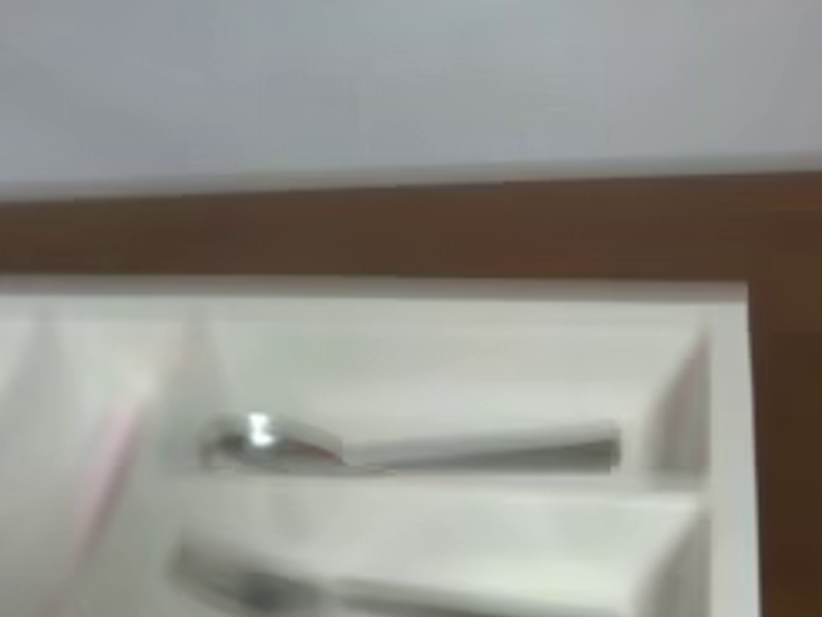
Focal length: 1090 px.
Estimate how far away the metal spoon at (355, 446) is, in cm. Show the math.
Actual size: about 19.1 cm
Endpoints: (202, 442), (618, 454)
Apparent size = sqrt((618 - 202)^2 + (454 - 442)^2) = 416 px
Distance from the camera = focal length * actual size / apparent size = 1090 * 19.1 / 416 = 50.0 cm
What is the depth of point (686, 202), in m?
0.649
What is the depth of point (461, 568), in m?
0.464
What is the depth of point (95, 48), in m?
0.651
